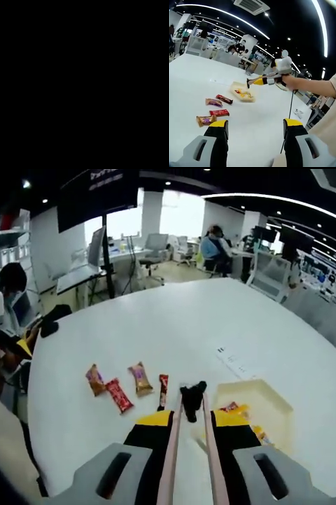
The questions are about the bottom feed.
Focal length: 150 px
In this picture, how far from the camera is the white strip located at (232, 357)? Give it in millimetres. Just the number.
376
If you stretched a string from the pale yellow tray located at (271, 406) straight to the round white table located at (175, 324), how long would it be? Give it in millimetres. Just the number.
374
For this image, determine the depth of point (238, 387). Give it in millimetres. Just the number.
281
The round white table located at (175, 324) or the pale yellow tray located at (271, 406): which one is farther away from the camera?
round white table
